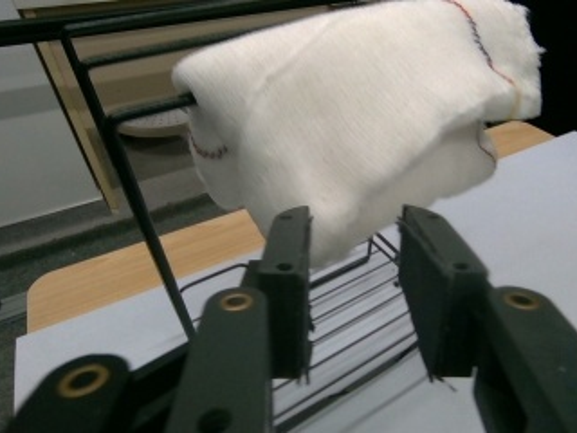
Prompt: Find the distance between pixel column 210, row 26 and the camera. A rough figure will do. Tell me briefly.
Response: From where the picture was taken, pixel column 210, row 26 is about 1281 mm away.

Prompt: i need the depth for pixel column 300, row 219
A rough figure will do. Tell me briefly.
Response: Pixel column 300, row 219 appears at a camera distance of 98 mm.

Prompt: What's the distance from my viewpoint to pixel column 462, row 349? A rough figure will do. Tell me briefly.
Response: Looking through the camera, pixel column 462, row 349 is about 74 mm away.

